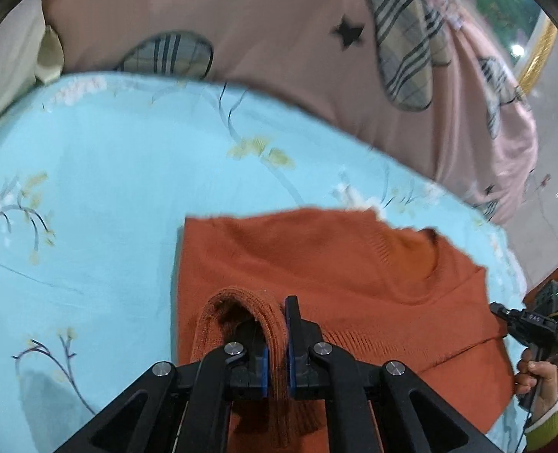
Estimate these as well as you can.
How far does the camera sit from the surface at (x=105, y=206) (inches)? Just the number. 5.0
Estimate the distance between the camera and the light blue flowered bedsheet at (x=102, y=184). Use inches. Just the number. 5.2
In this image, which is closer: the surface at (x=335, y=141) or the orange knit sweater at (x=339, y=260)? orange knit sweater at (x=339, y=260)
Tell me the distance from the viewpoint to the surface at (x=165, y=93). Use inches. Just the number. 8.0
